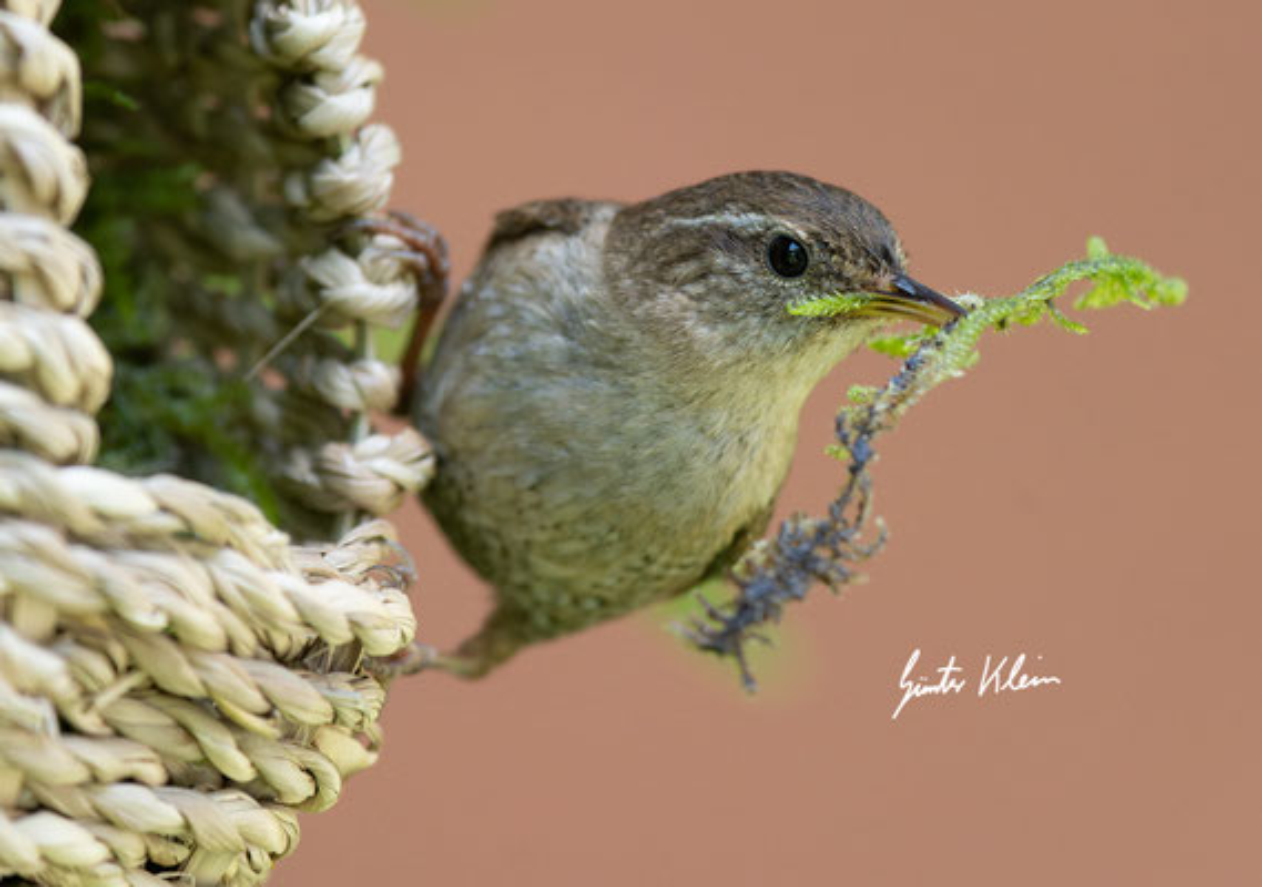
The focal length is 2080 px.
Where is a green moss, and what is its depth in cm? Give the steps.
Location: (879, 415)
Endpoints: (693, 641), (1096, 238)
Apparent span = sqrt((1096 - 693)**2 + (641 - 238)**2) = 570 px
Physical span ~ 5.0 cm
Distance from the camera = focal length * physical span / apparent span = 2080 * 5.0 / 570 = 18.2 cm
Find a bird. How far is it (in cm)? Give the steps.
Location: (642, 389)
Endpoints: (433, 664), (837, 189)
Apparent span = sqrt((837 - 433)**2 + (664 - 189)**2) = 624 px
Physical span ~ 6.0 cm
Distance from the camera = focal length * physical span / apparent span = 2080 * 6.0 / 624 = 20.0 cm
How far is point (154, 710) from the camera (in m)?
0.151
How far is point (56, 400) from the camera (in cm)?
14.5
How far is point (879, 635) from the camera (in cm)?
27.0
